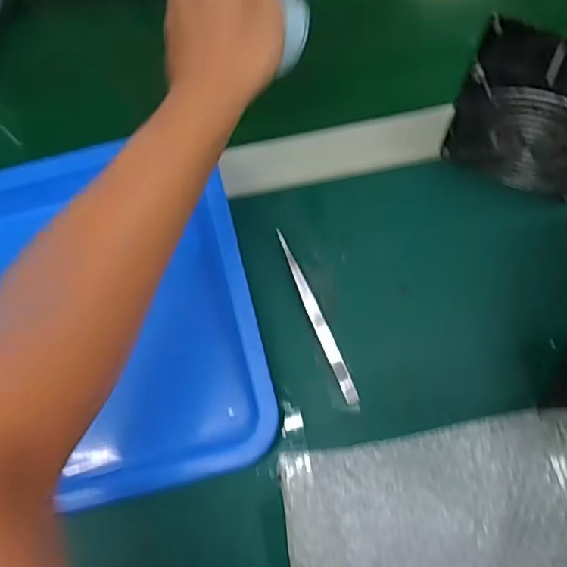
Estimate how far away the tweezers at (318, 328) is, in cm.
42.1
